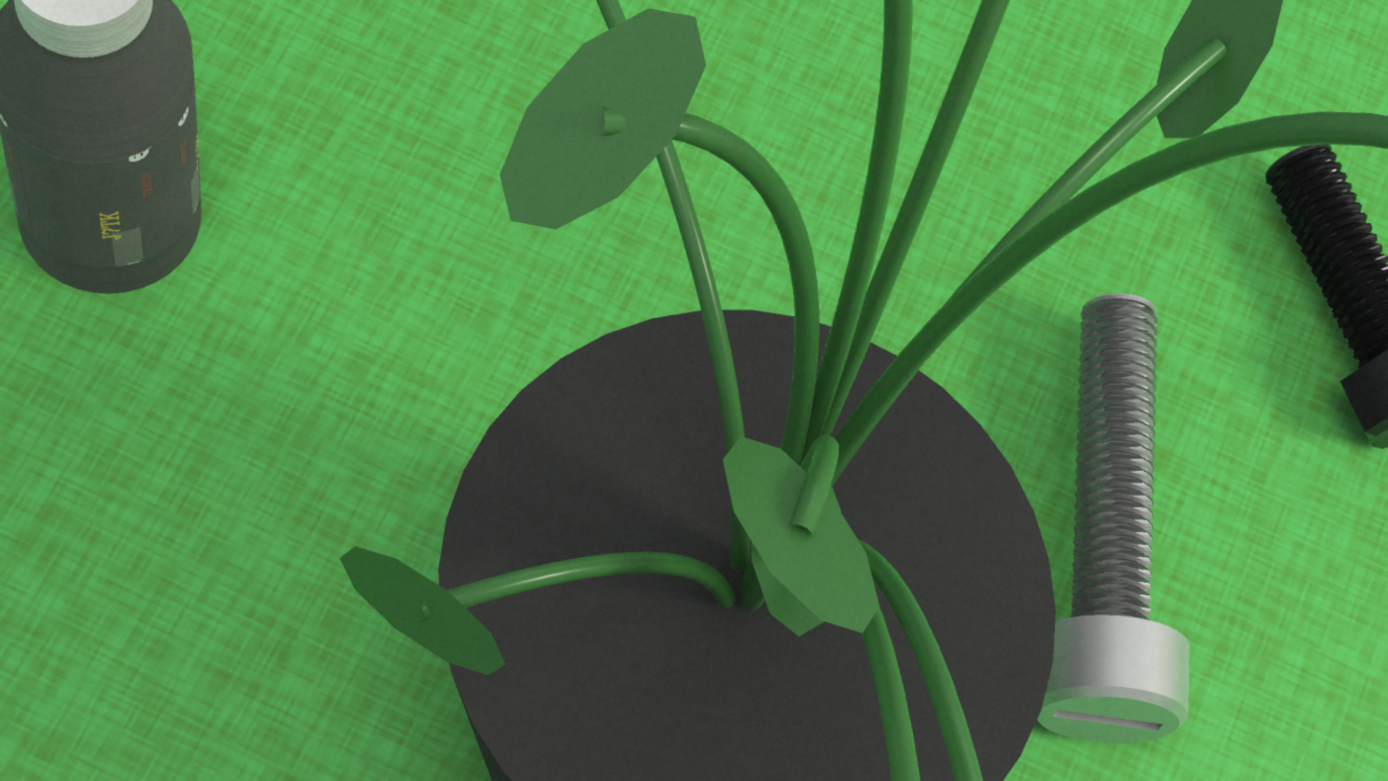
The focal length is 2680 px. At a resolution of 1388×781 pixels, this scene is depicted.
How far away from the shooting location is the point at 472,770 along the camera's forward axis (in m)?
0.639

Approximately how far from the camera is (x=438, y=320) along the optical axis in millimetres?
686

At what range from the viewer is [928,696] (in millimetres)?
540

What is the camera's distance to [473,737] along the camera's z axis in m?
0.642

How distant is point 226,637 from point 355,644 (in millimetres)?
31

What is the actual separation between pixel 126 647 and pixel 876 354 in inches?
7.85

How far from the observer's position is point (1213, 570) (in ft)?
2.256

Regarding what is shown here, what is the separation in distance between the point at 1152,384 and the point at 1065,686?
9.0cm

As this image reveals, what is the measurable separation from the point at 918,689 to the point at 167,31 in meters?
0.227

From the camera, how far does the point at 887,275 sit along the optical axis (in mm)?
442

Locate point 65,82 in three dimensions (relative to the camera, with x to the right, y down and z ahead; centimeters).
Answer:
(-13.9, -6.8, 59.5)

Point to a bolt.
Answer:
[1341, 270]

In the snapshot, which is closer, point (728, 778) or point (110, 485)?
point (728, 778)

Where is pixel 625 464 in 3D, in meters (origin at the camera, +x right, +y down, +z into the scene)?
(-0.014, 0.015, 0.552)

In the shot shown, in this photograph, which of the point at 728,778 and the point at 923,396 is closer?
the point at 728,778

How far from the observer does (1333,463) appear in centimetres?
70.5

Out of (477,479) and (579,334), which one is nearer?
(477,479)

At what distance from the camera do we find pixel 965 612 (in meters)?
0.549
